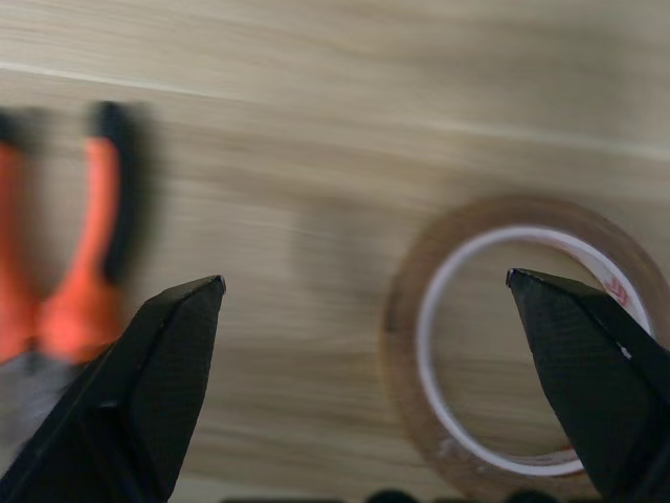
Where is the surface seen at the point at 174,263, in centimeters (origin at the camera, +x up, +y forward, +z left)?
(-0.4, 14.8, 5.6)

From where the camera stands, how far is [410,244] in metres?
0.15

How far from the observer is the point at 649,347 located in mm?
67

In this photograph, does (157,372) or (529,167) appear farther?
(529,167)

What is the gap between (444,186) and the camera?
0.16m

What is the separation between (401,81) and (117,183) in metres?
0.12

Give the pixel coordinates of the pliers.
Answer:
(77, 262)

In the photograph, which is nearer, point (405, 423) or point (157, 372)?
point (157, 372)

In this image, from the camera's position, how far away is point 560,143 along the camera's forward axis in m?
0.16

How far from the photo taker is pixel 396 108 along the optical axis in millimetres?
163

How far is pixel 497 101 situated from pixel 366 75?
0.05m

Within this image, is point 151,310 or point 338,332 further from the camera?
point 338,332

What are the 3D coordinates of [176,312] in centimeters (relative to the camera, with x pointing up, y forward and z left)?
(-1.2, 7.7, 2.9)

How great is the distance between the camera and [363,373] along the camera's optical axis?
0.14 meters

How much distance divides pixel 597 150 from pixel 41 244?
215 mm

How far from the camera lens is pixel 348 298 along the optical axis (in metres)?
0.14

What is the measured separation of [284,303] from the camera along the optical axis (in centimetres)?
14.4

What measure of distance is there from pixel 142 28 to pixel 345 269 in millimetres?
128

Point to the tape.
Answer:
(523, 336)
